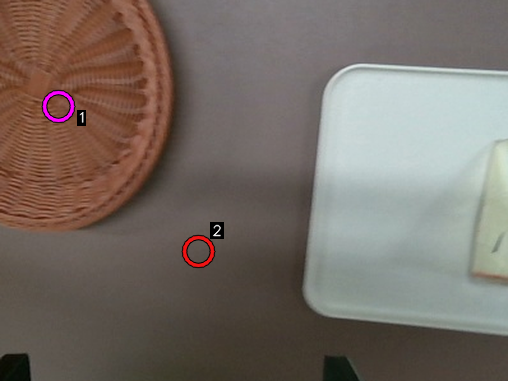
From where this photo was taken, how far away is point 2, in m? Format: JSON {"value_m": 0.547}
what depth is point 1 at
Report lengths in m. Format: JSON {"value_m": 0.508}
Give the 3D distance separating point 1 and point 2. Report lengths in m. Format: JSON {"value_m": 0.216}
